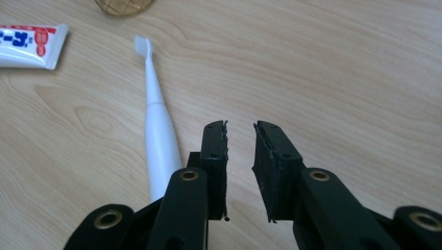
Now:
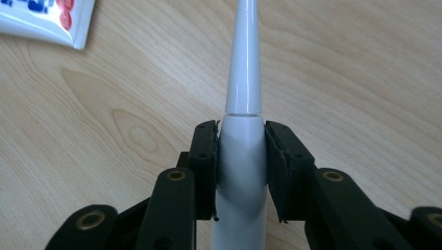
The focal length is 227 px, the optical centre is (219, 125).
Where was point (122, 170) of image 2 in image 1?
[82, 149]
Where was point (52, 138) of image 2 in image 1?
[23, 136]
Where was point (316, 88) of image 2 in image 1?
[226, 70]
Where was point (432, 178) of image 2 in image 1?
[313, 113]
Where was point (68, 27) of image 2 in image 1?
[42, 55]
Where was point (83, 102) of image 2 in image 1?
[52, 106]
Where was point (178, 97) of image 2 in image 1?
[128, 91]
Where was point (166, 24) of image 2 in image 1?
[118, 47]
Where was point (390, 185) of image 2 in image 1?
[287, 123]
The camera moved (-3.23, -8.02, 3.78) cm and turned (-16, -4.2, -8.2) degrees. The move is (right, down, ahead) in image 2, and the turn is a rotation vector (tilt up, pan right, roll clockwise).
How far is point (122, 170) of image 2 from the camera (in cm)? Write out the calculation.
In image 1: (82, 149)
Lens distortion: small
With the camera's turn undone = (82, 149) rotated by (16, 4.2, 8.2) degrees = (104, 67)
Shift in y = 67 - 170 = -103 px
Pixels from centre = 67 - 125 = -58 px
Depth = (focal length · move down - pixels from centre · move ahead) / shift = (227 · (-8.02) - (-58) · 3.78) / (-103) = (-1820.54 - (-219.24)) / (-103) = -1601.3 / (-103) = 15.5 cm
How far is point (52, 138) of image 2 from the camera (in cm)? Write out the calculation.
In image 1: (23, 136)
Lens distortion: small
With the camera's turn undone = (23, 136) rotated by (16, 4.2, 8.2) degrees = (48, 46)
Shift in y = 46 - 138 = -92 px
Pixels from centre = 46 - 125 = -79 px
Depth = (focal length · move down - pixels from centre · move ahead) / shift = (227 · (-8.02) - (-79) · 3.78) / (-92) = (-1820.54 - (-298.62)) / (-92) = -1521.92 / (-92) = 16.5 cm
